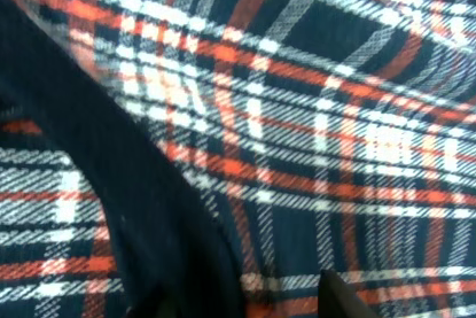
Q1. how far sideways is the plaid garment at (371, 90) from the tool tip
Report lengths in cm. Format: JSON Positive means right.
A1. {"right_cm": 4.5}

Q2. How far do you have to raise or lower the gripper, in its own frame, to point straight at the plaid garment at (371, 90)? Report lengths in cm. Format: JSON Count up as positive.
A2. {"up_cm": 3.2}

Q3. How far must you still advance to be level with the plaid garment at (371, 90)? Report lengths in cm. Format: JSON
A3. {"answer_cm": 6.7}

